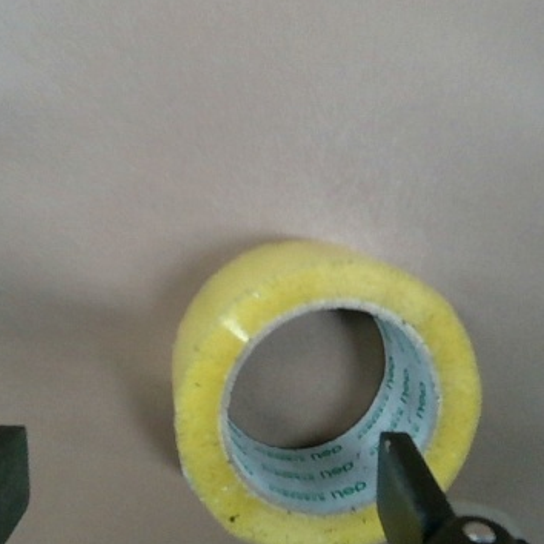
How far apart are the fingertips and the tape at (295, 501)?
6.1 cm
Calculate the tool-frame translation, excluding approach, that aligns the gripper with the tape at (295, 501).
right by 2.9 cm / down by 3.4 cm
